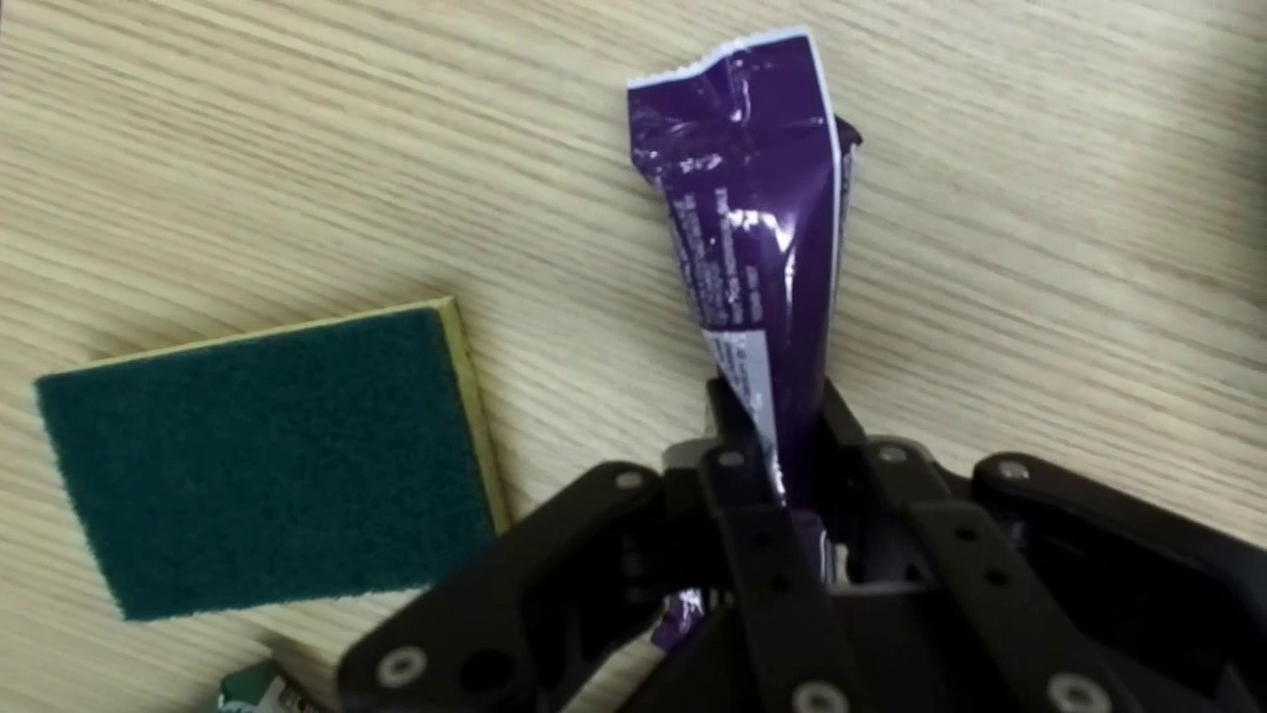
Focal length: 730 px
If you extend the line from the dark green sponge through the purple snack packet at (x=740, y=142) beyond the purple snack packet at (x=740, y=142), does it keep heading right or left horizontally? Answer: right
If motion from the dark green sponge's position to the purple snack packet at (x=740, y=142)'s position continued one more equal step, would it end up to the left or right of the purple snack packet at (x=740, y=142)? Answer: right
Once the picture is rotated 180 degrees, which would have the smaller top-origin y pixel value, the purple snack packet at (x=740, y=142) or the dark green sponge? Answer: the dark green sponge
